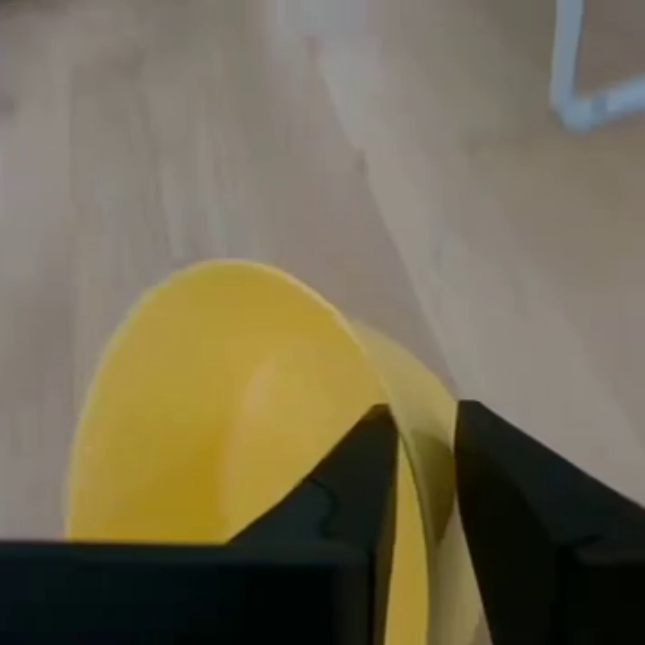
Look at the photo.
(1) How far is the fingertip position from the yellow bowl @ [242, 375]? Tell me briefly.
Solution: The gap is 2.6 in.
